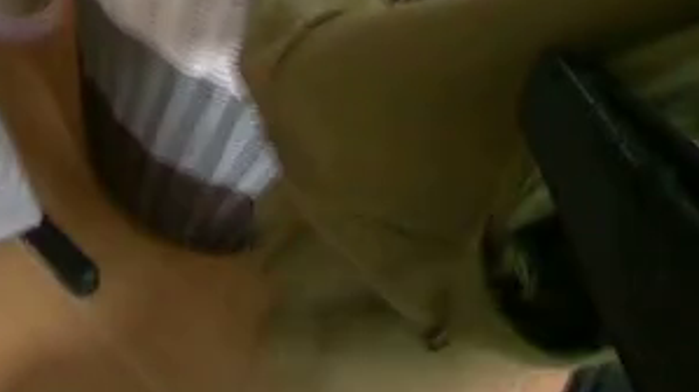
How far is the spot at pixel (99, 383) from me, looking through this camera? 81.7 cm
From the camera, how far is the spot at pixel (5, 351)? 79.5 cm
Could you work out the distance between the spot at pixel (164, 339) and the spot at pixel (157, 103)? 29.6 cm
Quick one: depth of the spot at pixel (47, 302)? 83.5 cm
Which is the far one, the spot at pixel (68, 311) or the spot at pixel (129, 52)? the spot at pixel (68, 311)
